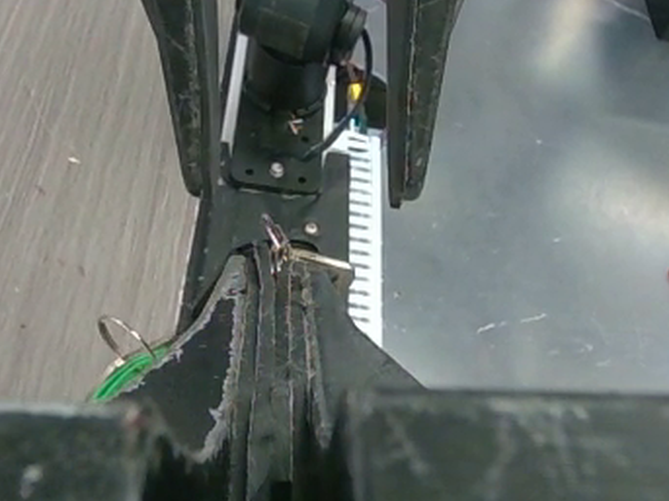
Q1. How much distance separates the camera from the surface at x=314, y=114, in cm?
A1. 61.0 cm

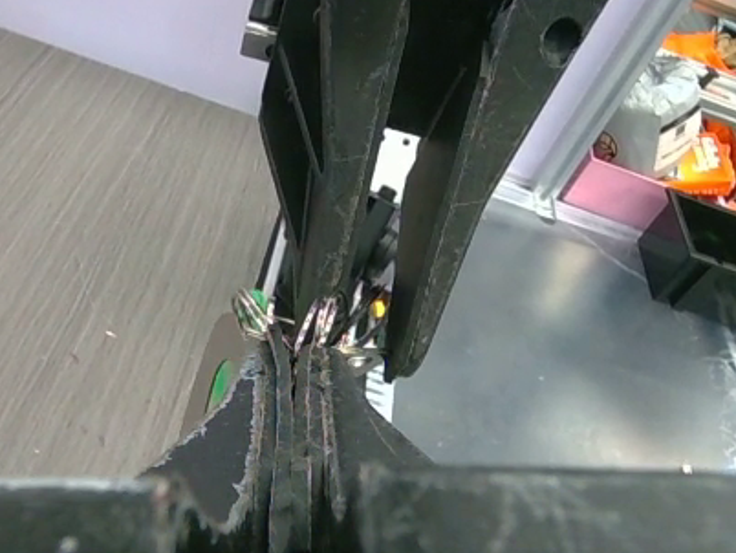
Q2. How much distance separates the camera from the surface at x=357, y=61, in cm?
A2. 14.4 cm

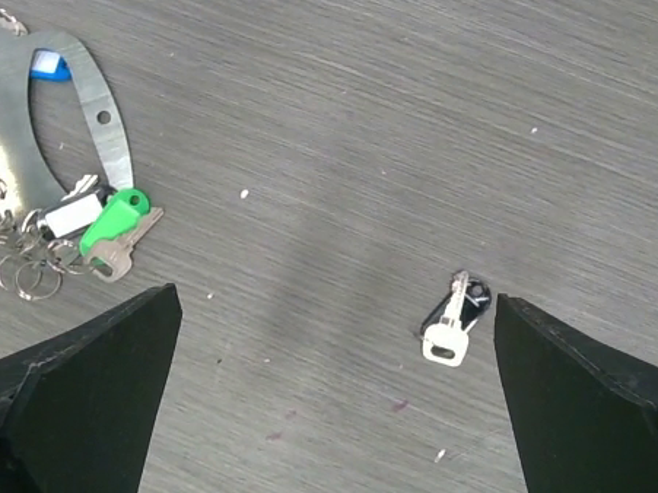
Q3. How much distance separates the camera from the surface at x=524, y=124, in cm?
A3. 32.7 cm

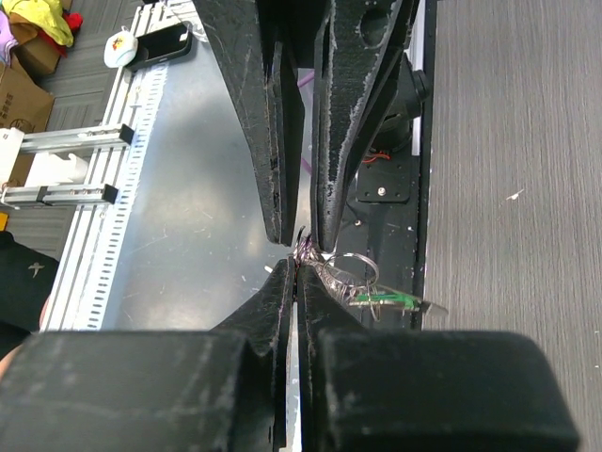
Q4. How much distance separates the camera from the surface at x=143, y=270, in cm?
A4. 57.5 cm

